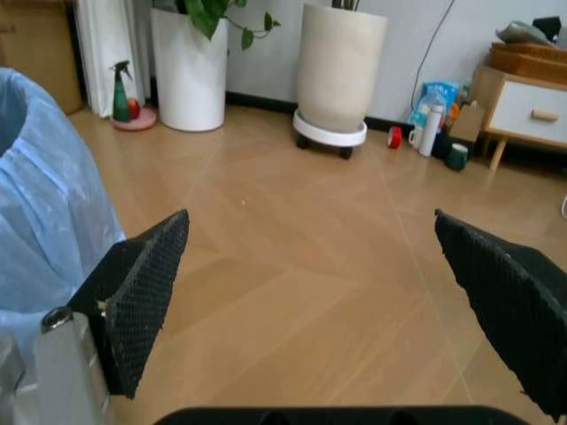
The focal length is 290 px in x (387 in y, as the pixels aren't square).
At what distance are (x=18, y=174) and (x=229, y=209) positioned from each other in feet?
2.793

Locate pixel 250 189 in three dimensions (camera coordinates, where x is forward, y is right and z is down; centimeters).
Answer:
(115.7, -12.2, -7.7)

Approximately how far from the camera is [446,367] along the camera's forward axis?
2.245ft

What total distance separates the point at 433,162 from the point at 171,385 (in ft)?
5.212

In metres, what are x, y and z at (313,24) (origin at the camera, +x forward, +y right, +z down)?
(1.307, 0.150, -0.653)

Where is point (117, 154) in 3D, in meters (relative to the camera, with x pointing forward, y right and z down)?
(1.229, -0.703, -0.194)

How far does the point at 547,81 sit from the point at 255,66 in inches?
62.63

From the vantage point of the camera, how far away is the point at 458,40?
1690 mm

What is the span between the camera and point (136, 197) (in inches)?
40.02

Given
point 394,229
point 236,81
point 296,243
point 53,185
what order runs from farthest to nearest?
point 236,81, point 394,229, point 296,243, point 53,185

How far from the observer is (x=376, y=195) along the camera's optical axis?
1259 mm

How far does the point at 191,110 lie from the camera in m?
1.458

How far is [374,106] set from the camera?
1.877 meters

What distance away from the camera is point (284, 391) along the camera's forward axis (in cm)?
59.5

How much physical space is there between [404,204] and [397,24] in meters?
0.954

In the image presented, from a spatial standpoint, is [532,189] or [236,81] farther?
[236,81]

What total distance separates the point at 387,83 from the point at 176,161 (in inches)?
53.05

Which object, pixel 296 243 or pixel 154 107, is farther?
pixel 154 107

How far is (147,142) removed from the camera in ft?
4.408

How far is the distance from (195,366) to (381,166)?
1198 millimetres

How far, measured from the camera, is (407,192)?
131.6cm

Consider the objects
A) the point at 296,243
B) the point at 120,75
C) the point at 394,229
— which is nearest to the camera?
the point at 296,243

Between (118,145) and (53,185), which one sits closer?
(53,185)
